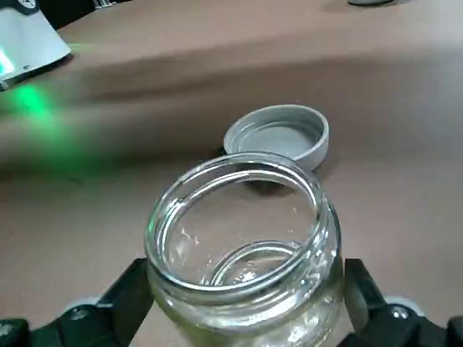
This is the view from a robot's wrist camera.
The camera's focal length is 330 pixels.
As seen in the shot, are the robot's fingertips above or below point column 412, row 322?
Above.
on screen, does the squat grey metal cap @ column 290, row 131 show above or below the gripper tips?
Above.
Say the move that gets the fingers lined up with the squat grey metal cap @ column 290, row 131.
2.7cm to the right and 5.4cm up.
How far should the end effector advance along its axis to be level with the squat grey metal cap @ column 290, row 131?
13.2cm.
